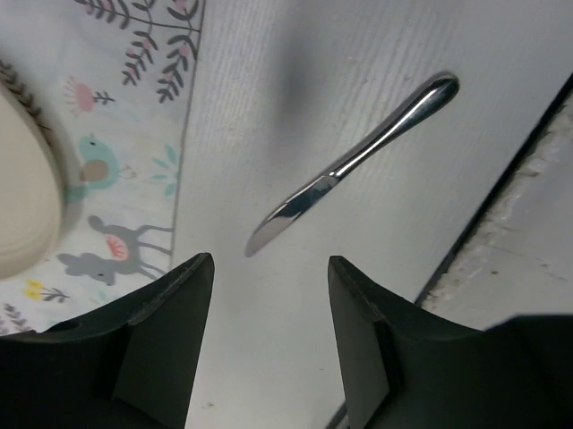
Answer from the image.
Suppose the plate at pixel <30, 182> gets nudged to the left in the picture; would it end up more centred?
No
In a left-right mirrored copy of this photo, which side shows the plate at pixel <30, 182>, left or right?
Right
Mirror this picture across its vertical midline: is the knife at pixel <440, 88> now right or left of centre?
Left
